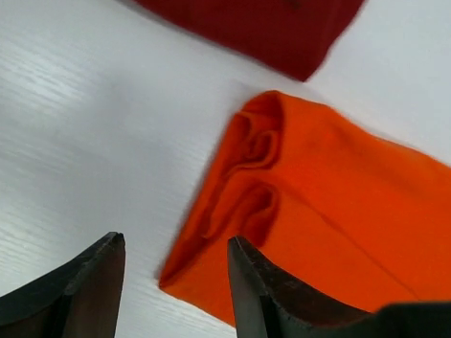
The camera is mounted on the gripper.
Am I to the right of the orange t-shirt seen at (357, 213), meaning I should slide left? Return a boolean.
False
